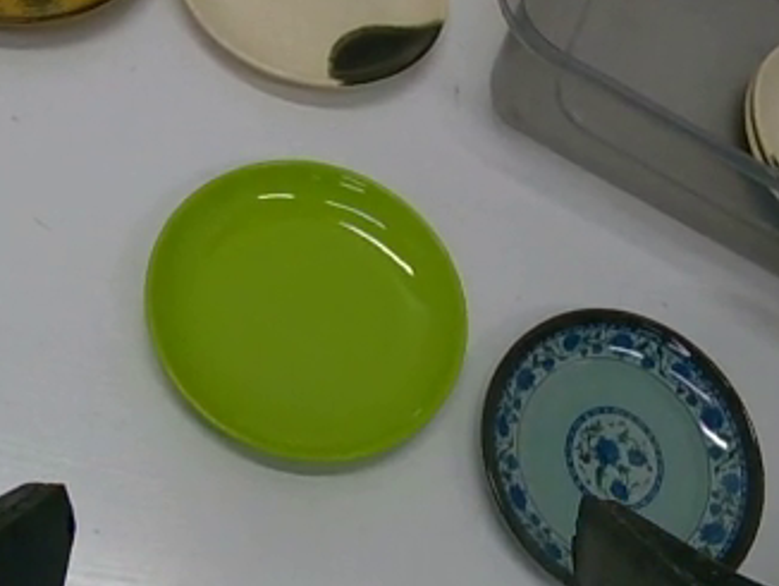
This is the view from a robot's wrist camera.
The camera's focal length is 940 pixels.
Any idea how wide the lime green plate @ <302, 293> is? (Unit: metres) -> roughly 0.150m
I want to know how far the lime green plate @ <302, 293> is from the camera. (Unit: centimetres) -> roughly 44.5cm
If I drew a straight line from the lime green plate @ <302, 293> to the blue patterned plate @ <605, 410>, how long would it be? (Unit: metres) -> roughly 0.161m
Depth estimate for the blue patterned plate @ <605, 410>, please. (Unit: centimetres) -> roughly 46.7cm
